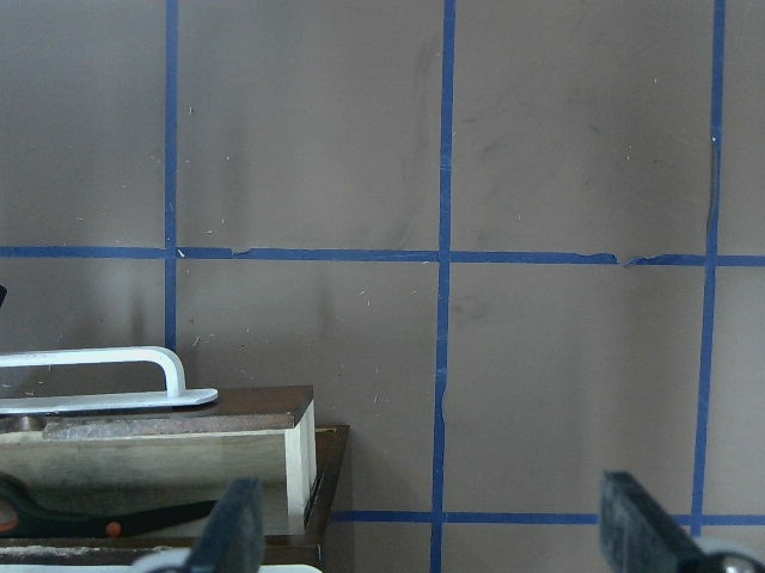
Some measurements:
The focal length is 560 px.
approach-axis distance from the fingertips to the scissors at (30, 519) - 19.8 centimetres
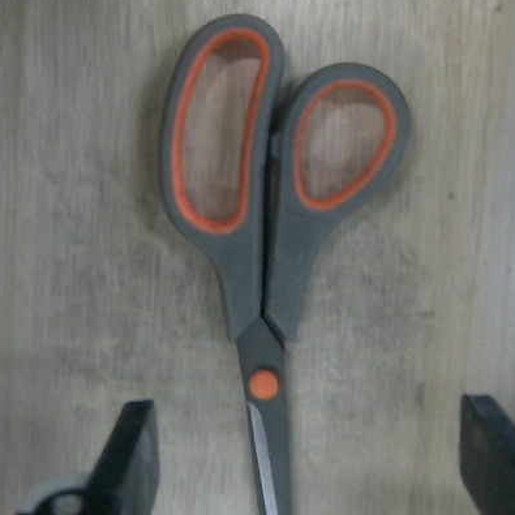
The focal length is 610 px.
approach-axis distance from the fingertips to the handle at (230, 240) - 3.8 centimetres
